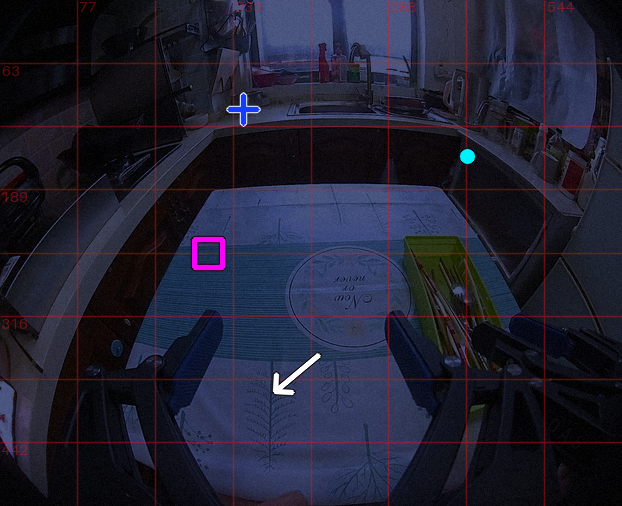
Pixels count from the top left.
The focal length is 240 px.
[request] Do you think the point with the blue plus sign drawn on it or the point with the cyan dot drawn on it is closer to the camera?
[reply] the point with the cyan dot drawn on it
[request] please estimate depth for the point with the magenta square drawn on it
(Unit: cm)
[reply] ~44.9 cm
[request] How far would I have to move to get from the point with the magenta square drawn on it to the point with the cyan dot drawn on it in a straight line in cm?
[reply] ~105.4 cm
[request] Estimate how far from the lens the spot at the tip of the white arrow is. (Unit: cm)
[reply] ~25.5 cm
